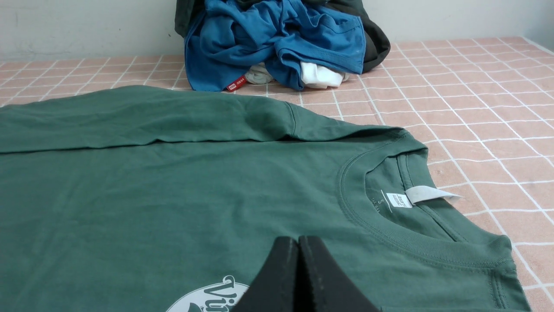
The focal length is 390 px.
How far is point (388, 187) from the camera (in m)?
0.373
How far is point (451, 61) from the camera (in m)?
0.648
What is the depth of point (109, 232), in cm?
34.1
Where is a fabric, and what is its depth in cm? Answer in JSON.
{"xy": [283, 34], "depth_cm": 55.5}
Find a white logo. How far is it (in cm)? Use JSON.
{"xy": [214, 298], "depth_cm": 27.9}
